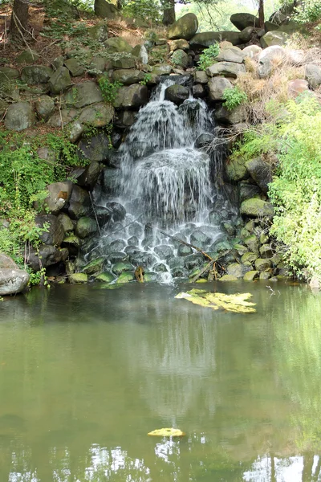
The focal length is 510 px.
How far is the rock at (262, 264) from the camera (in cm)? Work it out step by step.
Endpoints: (254, 264), (272, 264)
Actual size ≈ 38.2 cm
Size in the image = 272 - 254 = 18 px
Distance from the camera = focal length * actual size / size in the image = 510 * 38.2 / 18 = 1082.3 cm
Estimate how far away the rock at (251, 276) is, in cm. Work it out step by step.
Endpoints: (243, 277), (259, 274)
Actual size ≈ 34.2 cm
Size in the image = sqrt((259 - 243)^2 + (277 - 274)^2) = 16 px
Distance from the camera = focal length * actual size / size in the image = 510 * 34.2 / 16 = 1090.1 cm
